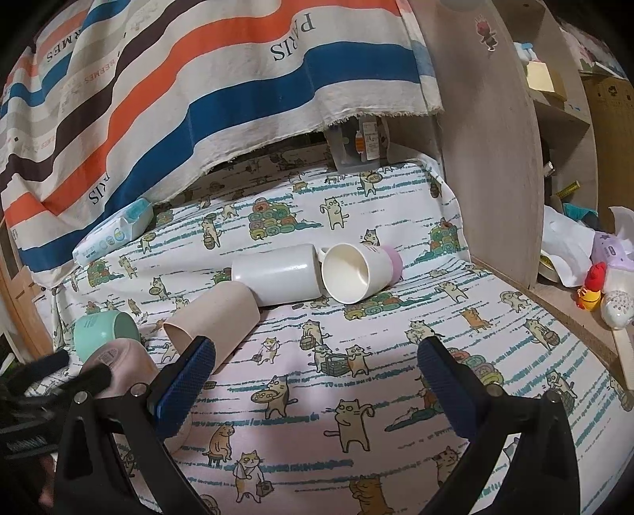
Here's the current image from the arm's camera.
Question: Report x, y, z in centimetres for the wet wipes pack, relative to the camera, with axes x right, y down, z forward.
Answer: [-34.5, -8.6, 34.7]

